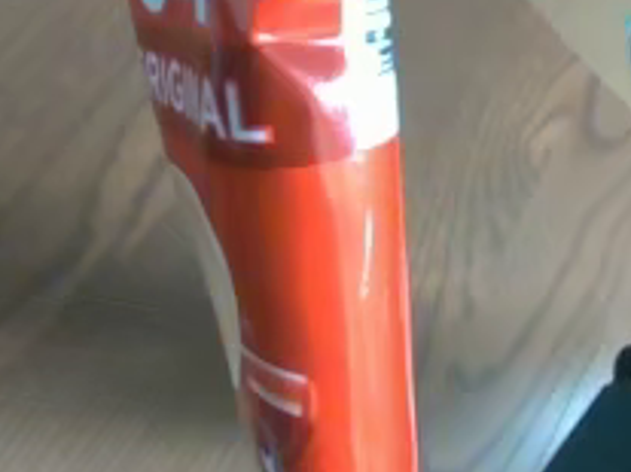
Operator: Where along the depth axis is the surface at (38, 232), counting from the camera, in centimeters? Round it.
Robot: 47 cm
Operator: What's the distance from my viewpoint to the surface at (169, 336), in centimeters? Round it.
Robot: 48 cm
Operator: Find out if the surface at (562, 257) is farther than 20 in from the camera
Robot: yes
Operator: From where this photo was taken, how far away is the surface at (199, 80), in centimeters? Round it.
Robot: 6 cm
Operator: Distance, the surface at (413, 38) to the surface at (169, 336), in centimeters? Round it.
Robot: 35 cm
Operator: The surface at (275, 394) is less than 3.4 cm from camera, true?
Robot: no
